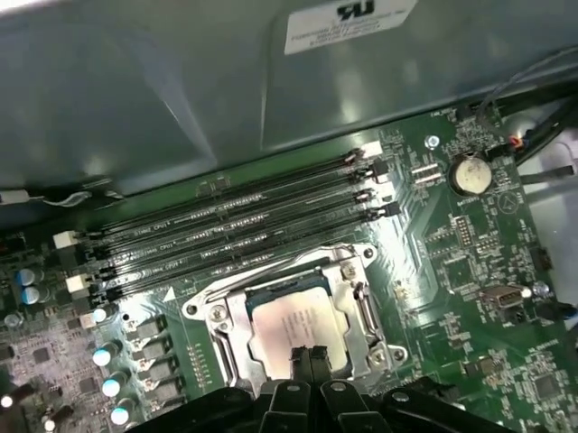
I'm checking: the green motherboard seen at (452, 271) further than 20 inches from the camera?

Nope.

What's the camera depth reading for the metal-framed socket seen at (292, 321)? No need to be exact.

The metal-framed socket seen at (292, 321) sits about 7 inches away.

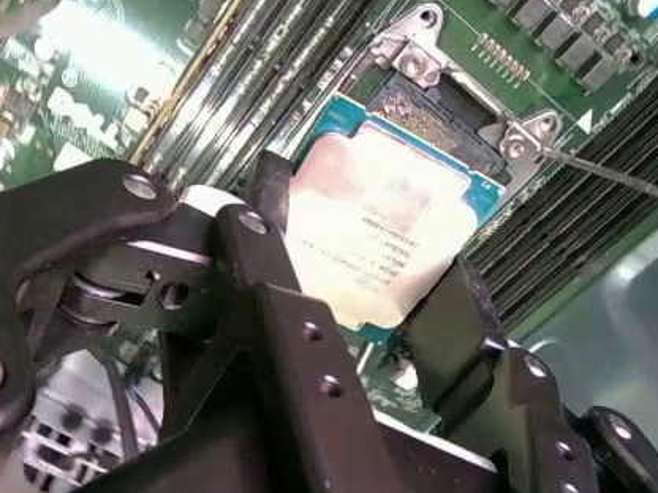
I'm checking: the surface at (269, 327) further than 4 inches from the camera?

Nope.

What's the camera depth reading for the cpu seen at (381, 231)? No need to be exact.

The cpu seen at (381, 231) sits about 6 inches away.

